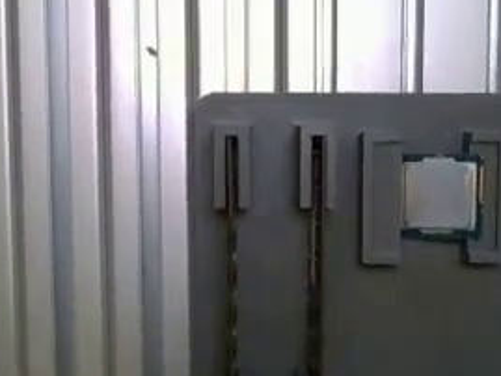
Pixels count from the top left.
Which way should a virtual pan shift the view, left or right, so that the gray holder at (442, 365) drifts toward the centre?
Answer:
right
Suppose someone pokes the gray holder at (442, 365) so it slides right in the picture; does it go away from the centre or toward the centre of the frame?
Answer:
away from the centre
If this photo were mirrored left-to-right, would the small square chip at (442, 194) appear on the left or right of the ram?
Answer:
left
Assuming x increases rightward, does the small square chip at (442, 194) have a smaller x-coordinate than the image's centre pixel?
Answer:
no
